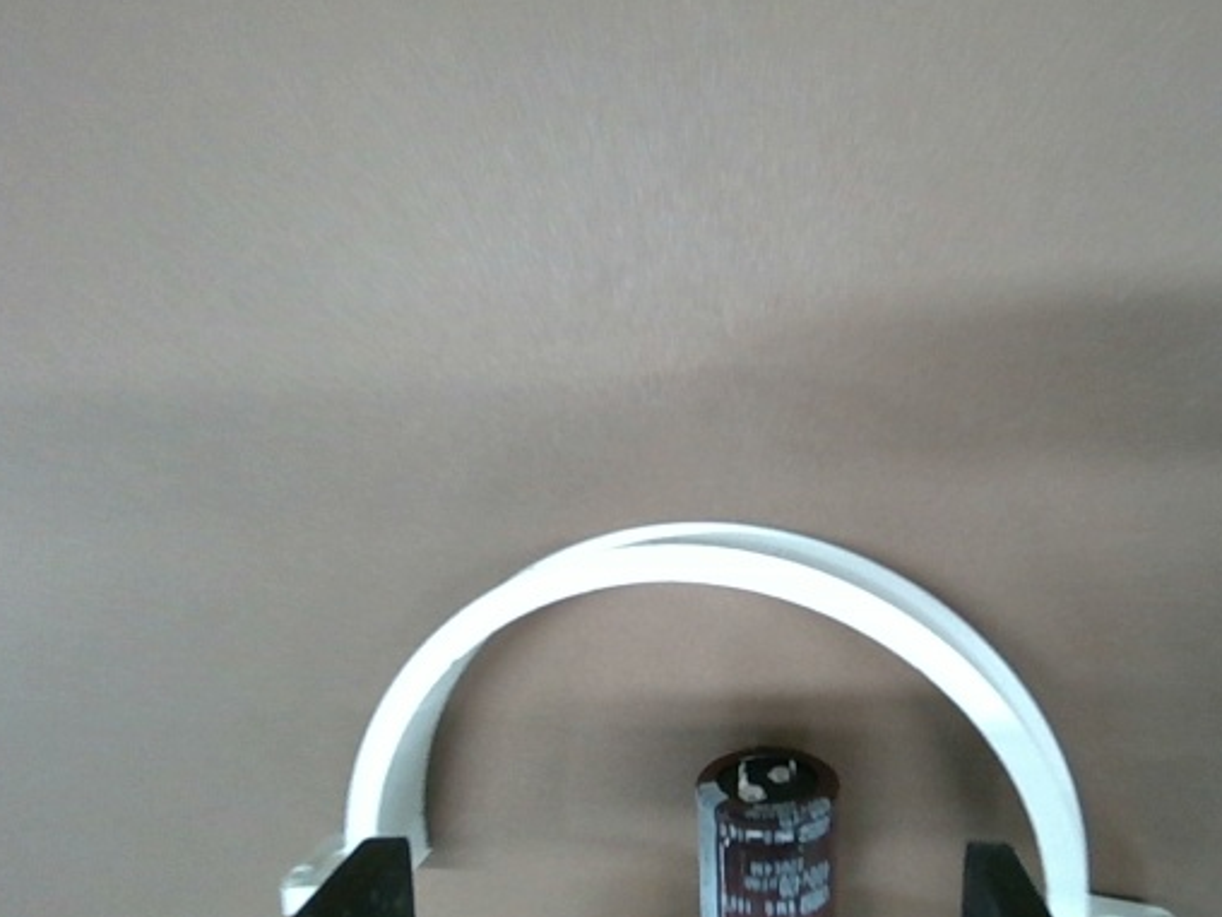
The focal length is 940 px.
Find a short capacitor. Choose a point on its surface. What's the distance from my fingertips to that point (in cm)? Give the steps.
Where the fingertips would meet: at (687, 892), depth ~ 16.4 cm
Short capacitor: at (763, 800), depth ~ 18.9 cm
Ahead = object depth - fingertip depth = 18.9 - 16.4 = 2.5 cm
Right of the fingertips ~ 1.4 cm
Down from the fingertips ~ -1.0 cm
Total distance = sqrt(ahead**2 + right**2 + down**2) = sqrt(2.5**2 + 1.4**2 + (-1.0)**2) = 3.0 cm
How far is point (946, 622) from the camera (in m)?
0.182
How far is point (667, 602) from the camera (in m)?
0.205
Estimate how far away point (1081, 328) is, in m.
0.175
